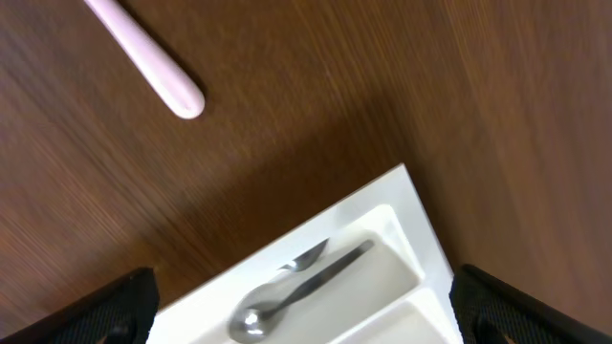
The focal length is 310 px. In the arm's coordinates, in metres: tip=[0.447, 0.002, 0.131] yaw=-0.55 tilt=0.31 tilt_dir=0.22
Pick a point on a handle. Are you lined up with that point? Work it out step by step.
Handle: at (170, 82)
Going straight down, the gripper lands at: (262, 173)
Gap right in the image ≈ -0.058 m
Gap up in the image ≈ 0.063 m
Image right, in the arm's axes = (cos(yaw), sin(yaw)) = (cos(-0.55), sin(-0.55)) = (0.853, -0.523)
Image up, in the arm's axes = (-sin(yaw), cos(yaw)) = (0.523, 0.853)
Move = gap right × image right + gap up × image up = -0.058 × (0.853, -0.523) + 0.063 × (0.523, 0.853) = (-0.017, 0.084) m
Goal = tip + move = (0.447, 0.002) + (-0.017, 0.084) = (0.430, 0.086) m
Length of the move = √((-0.017)² + 0.084²) = 0.086 m
Lined up (within 0.02 m)? 0.086 ≥ 0.02, so no
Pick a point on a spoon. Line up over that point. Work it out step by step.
Spoon: at (253, 321)
Going straight down, the gripper lands at: (262, 173)
Gap right in the image ≈ -0.010 m
Gap up in the image ≈ -0.119 m
Image right, in the arm's axes = (cos(yaw), sin(yaw)) = (cos(-0.55), sin(-0.55)) = (0.853, -0.523)
Image up, in the arm's axes = (-sin(yaw), cos(yaw)) = (0.523, 0.853)
Move = gap right × image right + gap up × image up = -0.010 × (0.853, -0.523) + (-0.119) × (0.523, 0.853) = (-0.071, -0.096) m
Goal = tip + move = (0.447, 0.002) + (-0.071, -0.096) = (0.376, -0.094) m
Length of the move = √((-0.071)² + (-0.096)²) = 0.119 m
Already lined up (within 0.02 m)? 0.119 ≥ 0.02, so no
